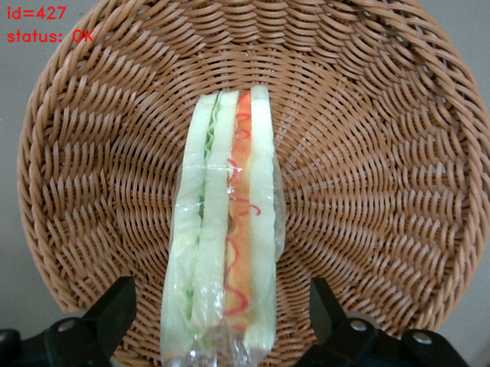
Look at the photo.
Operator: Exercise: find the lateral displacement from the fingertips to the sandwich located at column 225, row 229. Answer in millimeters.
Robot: right 2 mm
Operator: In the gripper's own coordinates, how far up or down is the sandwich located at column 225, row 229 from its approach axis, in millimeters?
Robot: up 37 mm
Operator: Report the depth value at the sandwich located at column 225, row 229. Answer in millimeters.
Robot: 136 mm
